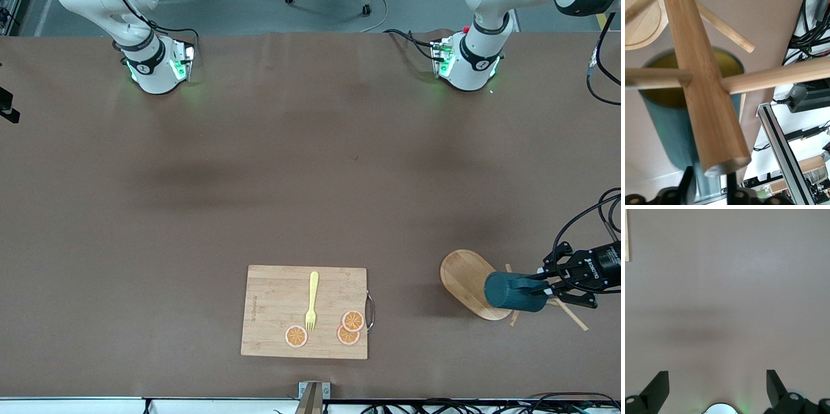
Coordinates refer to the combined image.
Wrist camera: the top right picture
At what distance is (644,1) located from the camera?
7.40 inches

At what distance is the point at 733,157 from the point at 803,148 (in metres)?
1.402

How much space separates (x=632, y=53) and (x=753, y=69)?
0.278 m

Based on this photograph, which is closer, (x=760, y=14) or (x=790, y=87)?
(x=760, y=14)

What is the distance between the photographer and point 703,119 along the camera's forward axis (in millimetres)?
102

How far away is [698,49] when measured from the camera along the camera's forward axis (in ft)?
0.402

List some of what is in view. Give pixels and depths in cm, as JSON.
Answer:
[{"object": "round post", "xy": [700, 84], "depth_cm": 11.0}, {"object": "cup", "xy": [671, 132], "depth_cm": 12.7}]

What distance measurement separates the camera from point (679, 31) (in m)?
0.132

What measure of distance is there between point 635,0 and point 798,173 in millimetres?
541

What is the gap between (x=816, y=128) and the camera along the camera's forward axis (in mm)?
1086

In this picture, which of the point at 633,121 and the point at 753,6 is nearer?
the point at 753,6

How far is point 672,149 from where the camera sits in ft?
0.455

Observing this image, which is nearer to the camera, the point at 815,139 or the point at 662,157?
the point at 662,157

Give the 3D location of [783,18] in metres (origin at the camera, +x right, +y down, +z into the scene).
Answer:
(0.111, -0.166, 0.415)

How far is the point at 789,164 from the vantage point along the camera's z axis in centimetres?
57.9

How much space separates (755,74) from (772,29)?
1.186 ft

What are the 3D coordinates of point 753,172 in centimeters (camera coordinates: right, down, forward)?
(19.7, 53.1, 156.4)

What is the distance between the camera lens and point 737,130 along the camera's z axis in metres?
0.102
